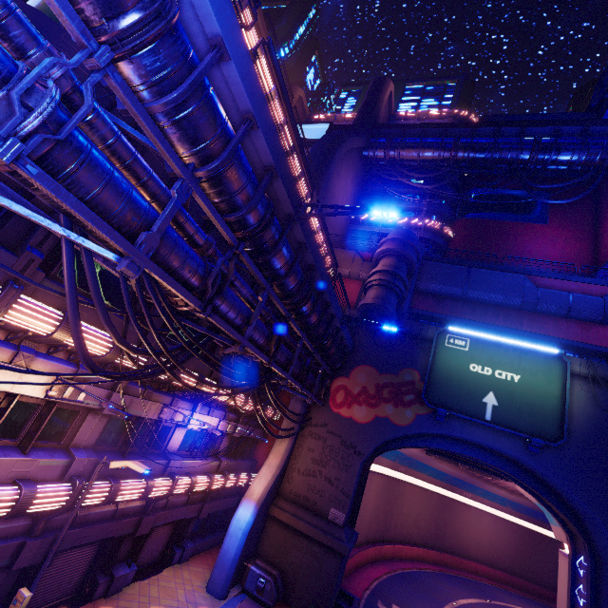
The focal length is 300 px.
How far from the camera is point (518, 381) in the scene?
18906 millimetres

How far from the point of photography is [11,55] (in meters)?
4.82

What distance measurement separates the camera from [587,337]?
21.3m

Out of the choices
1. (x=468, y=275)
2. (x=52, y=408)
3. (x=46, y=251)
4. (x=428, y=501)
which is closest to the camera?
(x=46, y=251)

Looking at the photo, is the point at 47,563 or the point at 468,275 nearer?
the point at 47,563

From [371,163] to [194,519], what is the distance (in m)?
44.4

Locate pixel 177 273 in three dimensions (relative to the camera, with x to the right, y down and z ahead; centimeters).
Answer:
(-318, -78, 763)

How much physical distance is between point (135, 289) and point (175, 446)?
10874mm

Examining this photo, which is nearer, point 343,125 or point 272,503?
point 272,503

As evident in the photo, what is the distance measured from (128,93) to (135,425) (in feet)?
40.1

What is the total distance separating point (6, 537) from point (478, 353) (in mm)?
23612

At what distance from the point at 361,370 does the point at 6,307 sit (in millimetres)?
19507

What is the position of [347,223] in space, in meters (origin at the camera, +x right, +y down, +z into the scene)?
(5.84, -10.85, 41.09)

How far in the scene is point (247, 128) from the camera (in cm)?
738

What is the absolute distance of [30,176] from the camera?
172 inches

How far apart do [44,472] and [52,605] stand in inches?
245

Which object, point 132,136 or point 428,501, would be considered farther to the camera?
point 428,501

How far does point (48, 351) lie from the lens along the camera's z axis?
361 inches

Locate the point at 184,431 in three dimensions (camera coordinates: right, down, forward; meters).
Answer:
(-6.16, 6.60, 15.70)

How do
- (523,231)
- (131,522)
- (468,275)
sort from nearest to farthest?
(131,522) < (468,275) < (523,231)

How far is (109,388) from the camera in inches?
440

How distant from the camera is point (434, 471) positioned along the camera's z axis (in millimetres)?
38594

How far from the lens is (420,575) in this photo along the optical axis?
31.7 m
